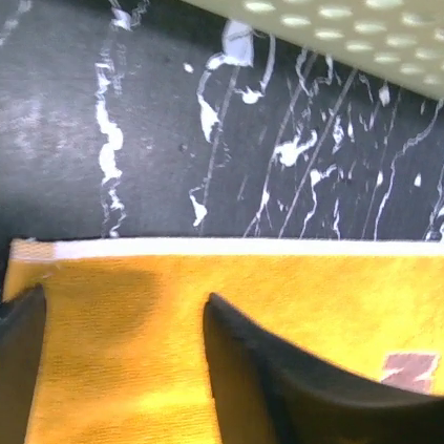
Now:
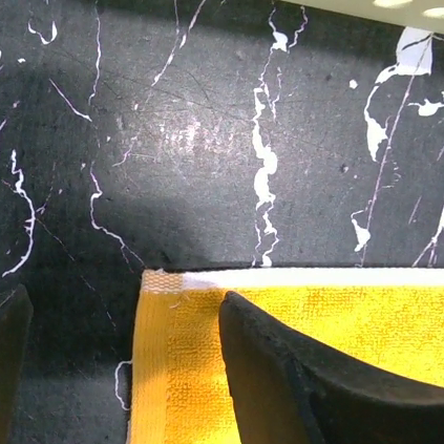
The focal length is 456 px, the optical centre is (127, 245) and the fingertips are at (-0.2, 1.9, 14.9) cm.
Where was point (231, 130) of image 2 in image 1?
[76, 104]
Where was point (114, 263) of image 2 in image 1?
out of view
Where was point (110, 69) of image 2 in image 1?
out of view
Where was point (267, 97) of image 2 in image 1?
[111, 73]
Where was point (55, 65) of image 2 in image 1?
out of view
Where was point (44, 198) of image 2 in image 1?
out of view
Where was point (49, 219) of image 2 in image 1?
out of view
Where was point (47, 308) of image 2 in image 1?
out of view
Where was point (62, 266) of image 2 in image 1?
out of view
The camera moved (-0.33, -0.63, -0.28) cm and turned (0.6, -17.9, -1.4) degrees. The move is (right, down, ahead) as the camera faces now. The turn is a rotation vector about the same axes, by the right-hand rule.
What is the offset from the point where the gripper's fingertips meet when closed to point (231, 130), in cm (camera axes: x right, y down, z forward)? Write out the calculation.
Match in image 1: (76, 104)
Lens distortion: small
Without the rotation = (76, 104) rotated by (-0.6, 17.9, 1.4) degrees = (223, 108)
Disparity in y = 108 - 130 = -22 px
Pixels from centre = 108 - 245 = -137 px
Depth = (focal length * move down - pixels from centre * move ahead) / disparity = (456 * (-0.63) - (-137) * (-0.28)) / (-22) = (-287.28 - 38.36) / (-22) = -325.64 / (-22) = 14.8 cm
Right of the camera = (x - centre x) * depth / focal length = (231 - 127) * 14.8 / 456 = 3.4 cm
Down from the camera = (y - centre y) * depth / focal length = (130 - 245) * 14.8 / 456 = -3.7 cm
Offset = (right, down, depth) - fingertips = (3.4, -3.7, 14.8) - (-0.2, 1.9, 14.9) = (3.6, -5.6, -0.1) cm
Between the fingers? no
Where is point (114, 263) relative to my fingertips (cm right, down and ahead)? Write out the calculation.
Match in image 1: out of view, so can't triangulate
Depth: about 15.1 cm
Right of the camera = (x - centre x) * depth / focal length = (114 - 127) * 15.1 / 456 = -0.4 cm
Down from the camera = (y - centre y) * depth / focal length = (263 - 245) * 15.1 / 456 = 0.6 cm
Offset = (right, down, depth) - fingertips = (-0.4, 0.6, 15.1) - (-0.2, 1.9, 14.9) = (-0.2, -1.3, 0.2) cm
Between the fingers? maybe
